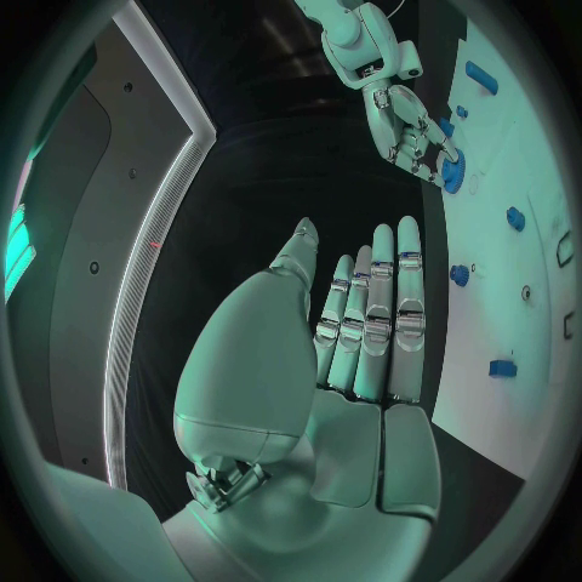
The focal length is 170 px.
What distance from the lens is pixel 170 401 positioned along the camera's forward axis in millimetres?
683

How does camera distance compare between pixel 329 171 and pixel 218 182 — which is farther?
pixel 218 182

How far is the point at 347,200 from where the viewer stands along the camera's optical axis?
23.48 inches

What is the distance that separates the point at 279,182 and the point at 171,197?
89.2 centimetres

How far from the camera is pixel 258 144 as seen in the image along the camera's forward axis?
2.744ft

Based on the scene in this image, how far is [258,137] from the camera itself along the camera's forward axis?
0.855 metres

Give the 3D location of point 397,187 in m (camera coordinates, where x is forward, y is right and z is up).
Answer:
(0.539, 0.408, 0.333)

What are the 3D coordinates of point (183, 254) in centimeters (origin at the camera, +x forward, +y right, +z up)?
(84.8, -66.6, 17.9)

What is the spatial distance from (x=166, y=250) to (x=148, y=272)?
0.211 metres

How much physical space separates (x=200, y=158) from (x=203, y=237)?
2.331 ft

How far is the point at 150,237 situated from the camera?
892 mm

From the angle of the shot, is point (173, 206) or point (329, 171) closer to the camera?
point (329, 171)

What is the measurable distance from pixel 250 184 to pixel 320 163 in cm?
36.8

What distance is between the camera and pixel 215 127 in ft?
3.388

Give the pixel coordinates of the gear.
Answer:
[452, 176]

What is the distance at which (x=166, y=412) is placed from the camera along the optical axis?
67.9 centimetres

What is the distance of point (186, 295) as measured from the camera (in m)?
0.772
